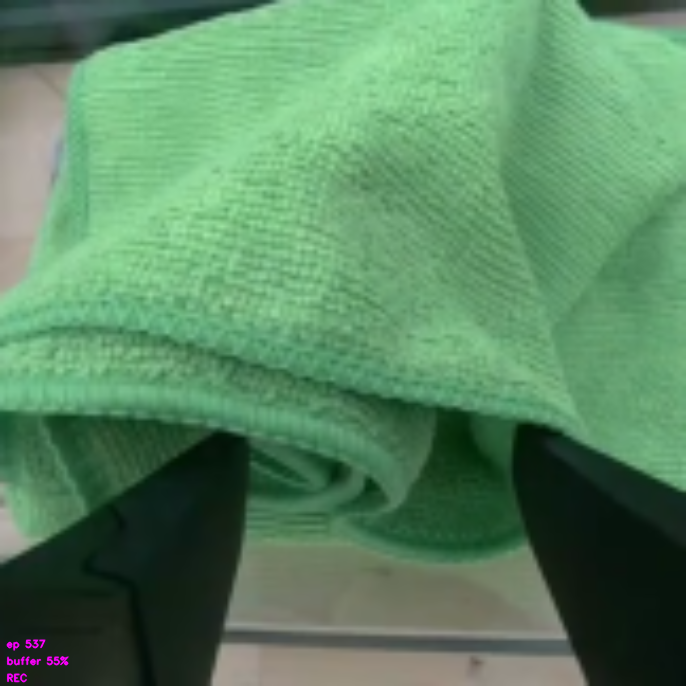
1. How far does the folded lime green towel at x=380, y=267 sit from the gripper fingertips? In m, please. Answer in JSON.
{"answer_m": 0.035}
